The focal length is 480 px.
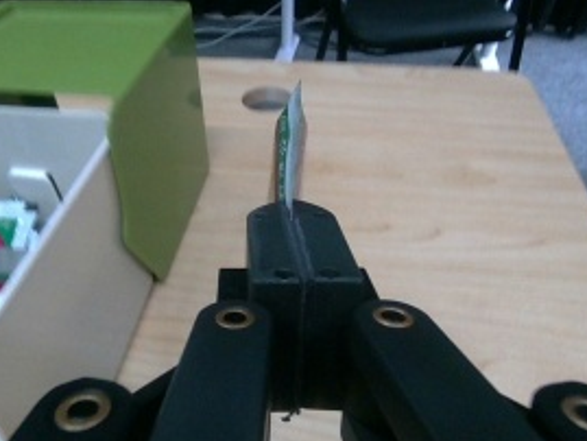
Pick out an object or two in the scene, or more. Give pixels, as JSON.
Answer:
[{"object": "thin foil sachet", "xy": [291, 158]}]

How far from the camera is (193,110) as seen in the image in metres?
0.314

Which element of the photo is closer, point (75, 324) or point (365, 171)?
point (75, 324)

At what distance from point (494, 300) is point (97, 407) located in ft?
0.895

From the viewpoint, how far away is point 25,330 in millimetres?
151

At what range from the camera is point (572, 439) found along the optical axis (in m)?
0.055

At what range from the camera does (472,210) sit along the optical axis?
0.346 metres

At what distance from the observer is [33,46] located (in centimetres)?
24.9

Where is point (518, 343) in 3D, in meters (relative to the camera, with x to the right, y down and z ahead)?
(0.120, 0.066, 0.269)

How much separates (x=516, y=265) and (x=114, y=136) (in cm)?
25.0

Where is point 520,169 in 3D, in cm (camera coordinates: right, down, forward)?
(17.1, -3.9, 38.3)

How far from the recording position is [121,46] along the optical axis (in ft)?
0.807

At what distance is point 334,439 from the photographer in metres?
0.226

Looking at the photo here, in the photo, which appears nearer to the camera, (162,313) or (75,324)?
(75,324)

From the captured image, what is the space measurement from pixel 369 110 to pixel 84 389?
1.368ft

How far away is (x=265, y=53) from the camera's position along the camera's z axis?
1.942m

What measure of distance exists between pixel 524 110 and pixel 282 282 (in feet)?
1.424

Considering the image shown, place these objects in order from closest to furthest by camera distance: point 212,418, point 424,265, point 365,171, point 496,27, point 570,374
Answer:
1. point 212,418
2. point 570,374
3. point 424,265
4. point 365,171
5. point 496,27
